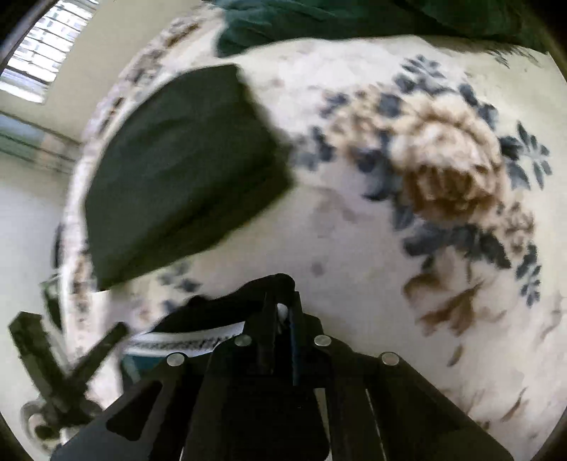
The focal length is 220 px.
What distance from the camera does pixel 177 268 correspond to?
174mm

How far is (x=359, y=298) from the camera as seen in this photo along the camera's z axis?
0.379ft

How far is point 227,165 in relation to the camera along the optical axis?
5.27 inches

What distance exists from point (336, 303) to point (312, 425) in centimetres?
8.4

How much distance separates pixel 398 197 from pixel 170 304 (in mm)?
196

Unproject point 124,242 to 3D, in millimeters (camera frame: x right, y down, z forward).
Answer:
(-145, 1, 162)

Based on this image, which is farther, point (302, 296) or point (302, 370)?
point (302, 296)

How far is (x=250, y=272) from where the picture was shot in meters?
0.15

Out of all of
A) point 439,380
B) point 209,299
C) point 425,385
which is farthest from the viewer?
point 209,299

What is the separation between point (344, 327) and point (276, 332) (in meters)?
0.05

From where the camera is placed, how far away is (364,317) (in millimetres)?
113

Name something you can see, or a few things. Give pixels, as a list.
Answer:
- window (46,50)

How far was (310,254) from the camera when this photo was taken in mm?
132

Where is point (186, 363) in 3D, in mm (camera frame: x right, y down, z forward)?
(-34, 44, 64)

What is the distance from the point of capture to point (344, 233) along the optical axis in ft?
0.41

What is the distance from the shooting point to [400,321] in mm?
104

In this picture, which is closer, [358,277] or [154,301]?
[358,277]

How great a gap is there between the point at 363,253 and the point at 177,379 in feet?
0.36
